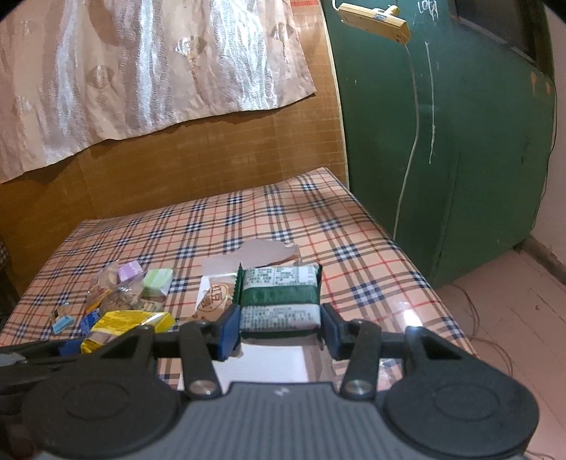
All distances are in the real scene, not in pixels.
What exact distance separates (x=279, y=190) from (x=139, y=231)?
38.9 centimetres

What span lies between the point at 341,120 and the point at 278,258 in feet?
2.45

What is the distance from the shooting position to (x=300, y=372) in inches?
11.61

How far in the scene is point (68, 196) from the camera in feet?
2.54

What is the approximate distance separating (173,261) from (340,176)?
752 millimetres

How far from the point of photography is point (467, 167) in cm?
53.9

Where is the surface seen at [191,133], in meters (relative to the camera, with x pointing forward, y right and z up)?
(0.822, -0.295, 0.388)

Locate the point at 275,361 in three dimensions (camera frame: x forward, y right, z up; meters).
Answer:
(0.312, -0.004, -0.139)

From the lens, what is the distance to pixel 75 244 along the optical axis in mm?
659

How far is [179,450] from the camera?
0.120 feet

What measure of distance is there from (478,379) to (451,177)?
0.65 m

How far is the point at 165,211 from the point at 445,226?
0.77 metres

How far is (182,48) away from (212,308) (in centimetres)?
81.3

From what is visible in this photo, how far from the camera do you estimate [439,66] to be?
1.401ft

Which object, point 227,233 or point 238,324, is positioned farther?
point 227,233

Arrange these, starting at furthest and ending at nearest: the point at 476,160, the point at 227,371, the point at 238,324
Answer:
the point at 476,160, the point at 227,371, the point at 238,324

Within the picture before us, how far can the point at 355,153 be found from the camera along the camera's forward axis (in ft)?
3.06

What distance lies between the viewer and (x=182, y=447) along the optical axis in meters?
0.04

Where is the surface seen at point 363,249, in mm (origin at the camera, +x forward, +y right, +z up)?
(459, 149, -3)

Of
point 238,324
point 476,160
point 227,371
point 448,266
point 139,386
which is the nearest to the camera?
point 139,386

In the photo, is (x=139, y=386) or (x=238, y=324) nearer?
(x=139, y=386)

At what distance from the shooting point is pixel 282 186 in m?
0.73

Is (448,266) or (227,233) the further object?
(448,266)
